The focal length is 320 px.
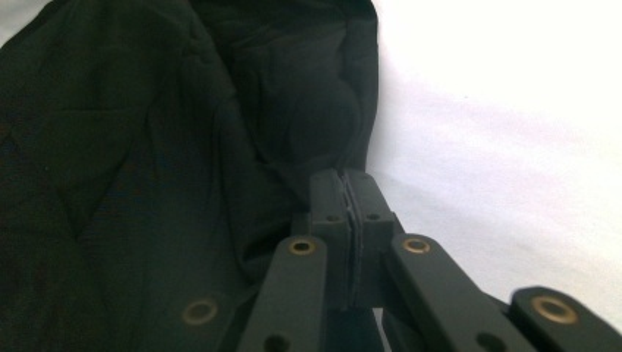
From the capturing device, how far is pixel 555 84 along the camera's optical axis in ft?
0.439

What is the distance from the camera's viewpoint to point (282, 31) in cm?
17.2

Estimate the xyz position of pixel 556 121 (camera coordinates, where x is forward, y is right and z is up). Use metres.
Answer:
(0.126, 0.098, 0.022)

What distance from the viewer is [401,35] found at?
0.159 meters

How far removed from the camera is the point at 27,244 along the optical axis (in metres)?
0.121

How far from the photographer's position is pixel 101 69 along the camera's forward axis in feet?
0.577

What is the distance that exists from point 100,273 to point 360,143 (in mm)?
106

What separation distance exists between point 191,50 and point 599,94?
19.2 cm

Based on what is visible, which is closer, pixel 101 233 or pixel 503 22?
pixel 101 233

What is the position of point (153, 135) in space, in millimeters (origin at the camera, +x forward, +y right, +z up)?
(154, -76, 19)

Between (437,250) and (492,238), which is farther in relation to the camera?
(492,238)

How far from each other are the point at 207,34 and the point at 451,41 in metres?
0.129

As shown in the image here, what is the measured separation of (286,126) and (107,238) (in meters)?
0.083

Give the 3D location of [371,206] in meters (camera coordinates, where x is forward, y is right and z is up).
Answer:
(0.080, 0.015, -0.008)

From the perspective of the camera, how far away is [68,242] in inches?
4.74

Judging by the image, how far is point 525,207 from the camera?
0.365 ft

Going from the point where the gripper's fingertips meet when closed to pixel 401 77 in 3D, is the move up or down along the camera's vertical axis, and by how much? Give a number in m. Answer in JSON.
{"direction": "up", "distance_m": 0.052}

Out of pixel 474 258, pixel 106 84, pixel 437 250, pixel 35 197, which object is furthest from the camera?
pixel 106 84

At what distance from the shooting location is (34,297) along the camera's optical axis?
0.360 ft

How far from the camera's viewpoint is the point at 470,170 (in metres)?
0.120

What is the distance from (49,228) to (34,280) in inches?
0.84

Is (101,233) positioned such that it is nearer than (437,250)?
No

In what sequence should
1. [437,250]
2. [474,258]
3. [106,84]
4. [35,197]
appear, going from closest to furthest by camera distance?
[437,250] → [474,258] → [35,197] → [106,84]

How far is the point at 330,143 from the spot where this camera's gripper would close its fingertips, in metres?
0.025

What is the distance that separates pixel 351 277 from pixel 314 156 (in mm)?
59

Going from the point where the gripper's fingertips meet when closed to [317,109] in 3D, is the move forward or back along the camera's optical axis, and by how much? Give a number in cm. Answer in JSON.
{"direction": "forward", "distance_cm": 2.5}

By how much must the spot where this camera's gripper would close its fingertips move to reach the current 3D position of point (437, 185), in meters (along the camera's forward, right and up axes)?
(0.007, 0.039, 0.003)
